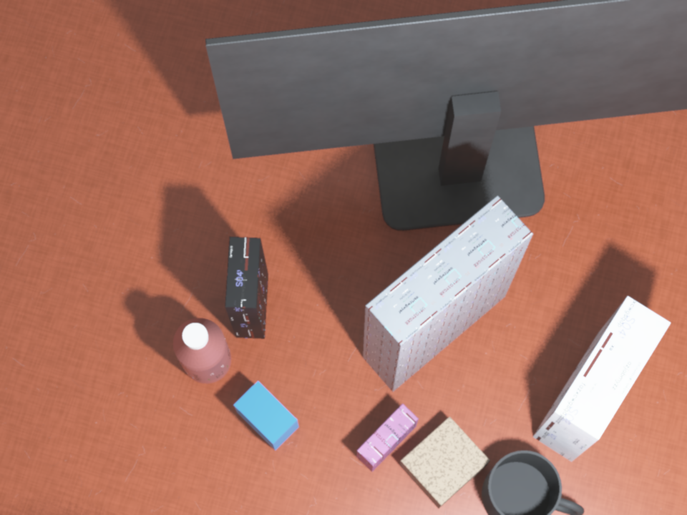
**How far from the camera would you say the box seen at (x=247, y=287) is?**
1.78 m

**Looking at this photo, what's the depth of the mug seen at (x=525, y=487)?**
1.90 m

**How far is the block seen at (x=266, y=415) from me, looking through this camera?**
1.86 m

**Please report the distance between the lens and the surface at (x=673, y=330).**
1.96 m

